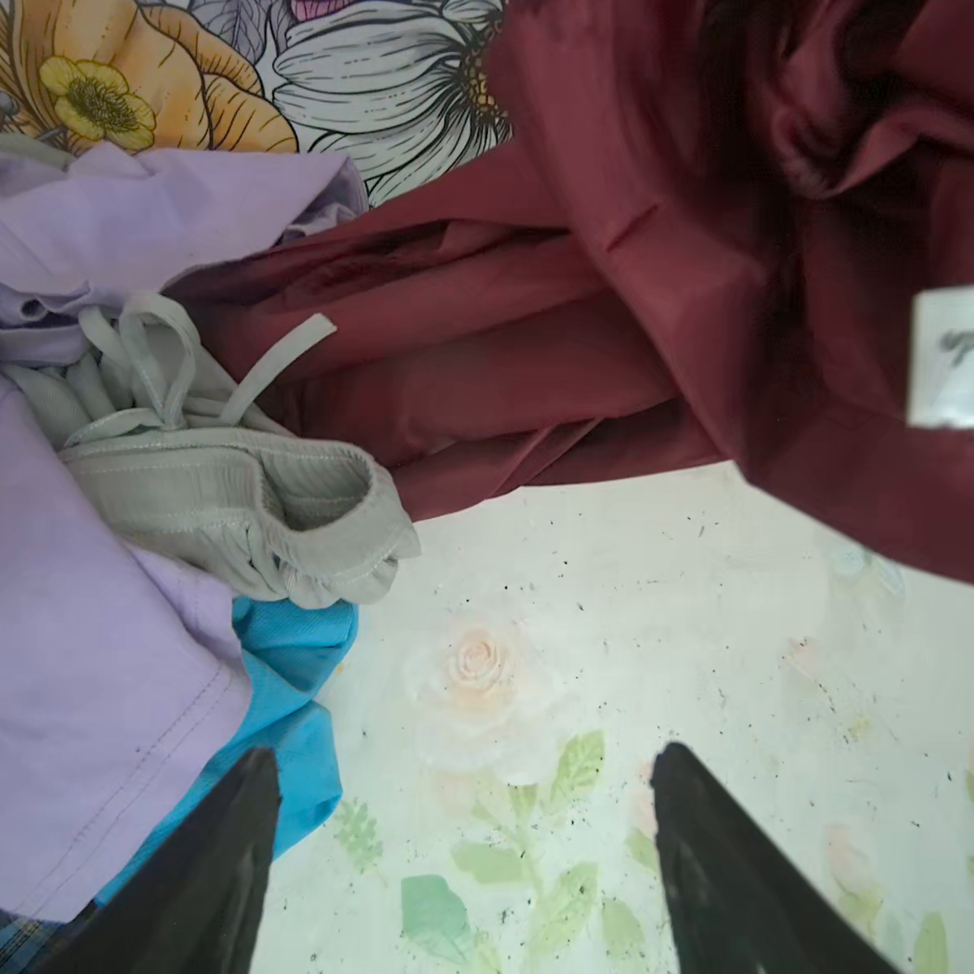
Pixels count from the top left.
the pale grey garment near (134, 431) depth (from camera): 22 cm
L/R of the pale grey garment near (134, 431) w.r.t. gripper: Left
